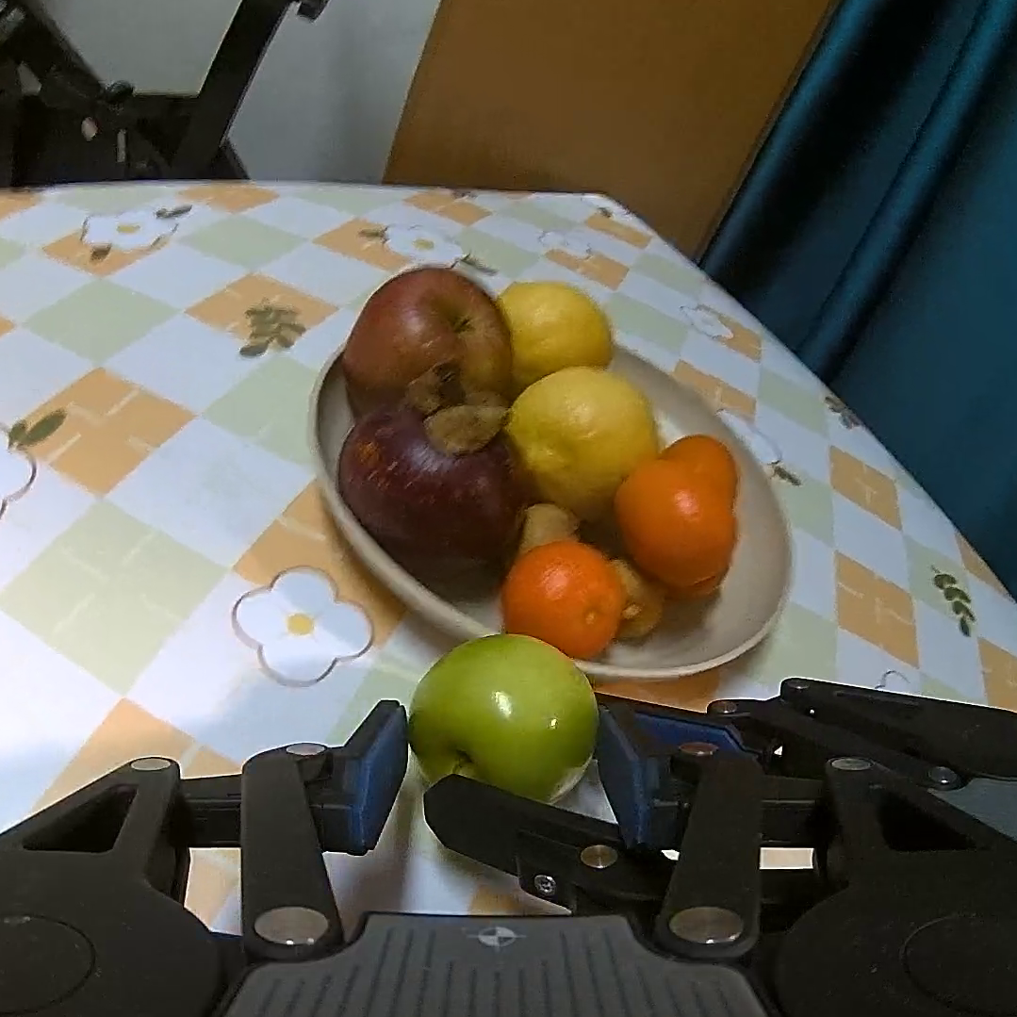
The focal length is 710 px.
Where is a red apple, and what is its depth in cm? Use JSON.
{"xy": [431, 316], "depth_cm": 23.7}
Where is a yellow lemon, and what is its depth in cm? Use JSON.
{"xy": [583, 426], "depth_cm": 23.1}
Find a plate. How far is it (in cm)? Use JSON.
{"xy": [703, 635], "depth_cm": 25.0}
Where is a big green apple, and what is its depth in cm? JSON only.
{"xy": [504, 712], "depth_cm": 14.7}
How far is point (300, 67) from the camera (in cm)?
96.4
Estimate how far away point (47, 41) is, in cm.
65.3
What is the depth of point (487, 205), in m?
0.50
